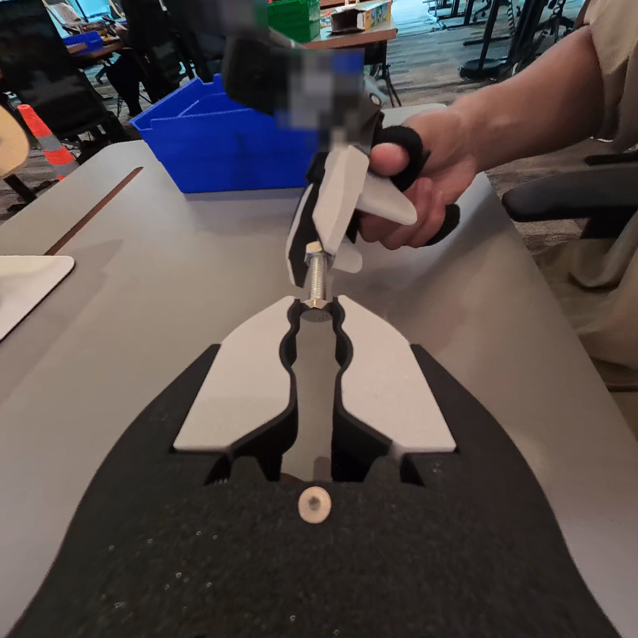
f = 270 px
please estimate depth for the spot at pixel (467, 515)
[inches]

1.9 in

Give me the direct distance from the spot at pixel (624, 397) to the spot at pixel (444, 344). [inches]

7.0 in

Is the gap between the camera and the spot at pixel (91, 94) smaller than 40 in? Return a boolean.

false

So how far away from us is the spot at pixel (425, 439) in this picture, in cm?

6.4 cm

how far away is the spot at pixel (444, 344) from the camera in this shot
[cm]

21.2 cm

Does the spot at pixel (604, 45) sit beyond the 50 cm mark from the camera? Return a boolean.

false

